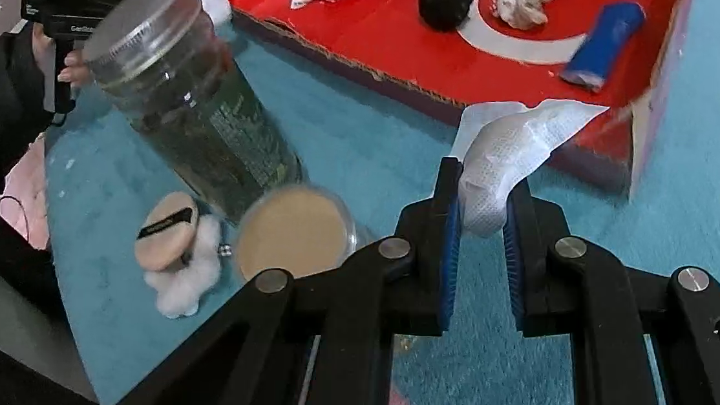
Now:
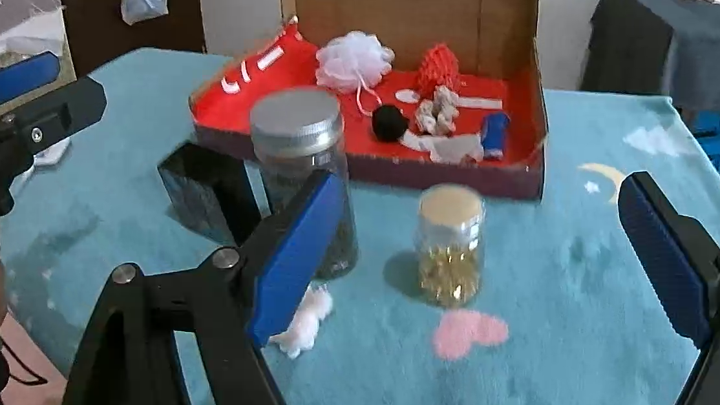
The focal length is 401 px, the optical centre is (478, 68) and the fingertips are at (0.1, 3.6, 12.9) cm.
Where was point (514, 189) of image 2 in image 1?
[577, 166]
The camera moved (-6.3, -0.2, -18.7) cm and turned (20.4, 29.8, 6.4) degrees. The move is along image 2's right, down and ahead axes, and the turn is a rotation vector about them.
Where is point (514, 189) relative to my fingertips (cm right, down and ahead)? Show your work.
Same point in image 1: (577, 166)
Lens distortion: small
Corrected for the turn = (577, 166) rotated by (-20.4, -29.8, -6.4) degrees = (382, 341)
Shift in y = 341 - 189 = 152 px
Pixels from centre = 341 - 68 = 273 px
Depth = (focal length × move down - pixels from centre × move ahead) / shift = (401 × (-0.2) - 273 × (-18.7)) / 152 = (-80.2 - (-5105.1)) / 152 = 5024.9 / 152 = 33.1 cm
Right of the camera ≈ 3.1 cm
Down from the camera ≈ 10.3 cm
Offset = (right, down, depth) - fingertips = (3.1, 10.3, 33.1) - (0.1, 3.6, 12.9) = (3.0, 6.7, 20.2) cm
Between the fingers? no
